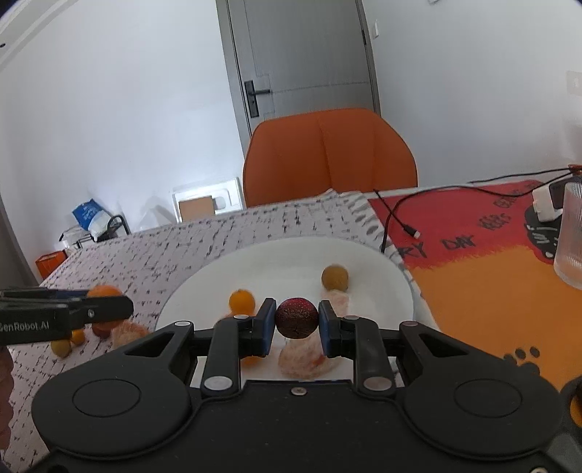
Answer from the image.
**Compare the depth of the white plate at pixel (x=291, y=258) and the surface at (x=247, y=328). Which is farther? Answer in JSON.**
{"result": "white plate at pixel (x=291, y=258)"}

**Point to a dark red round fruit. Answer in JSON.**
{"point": [297, 317]}

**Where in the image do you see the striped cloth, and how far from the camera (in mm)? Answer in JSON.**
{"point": null, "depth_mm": null}

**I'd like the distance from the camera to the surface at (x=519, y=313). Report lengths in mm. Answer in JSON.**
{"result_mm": 187}

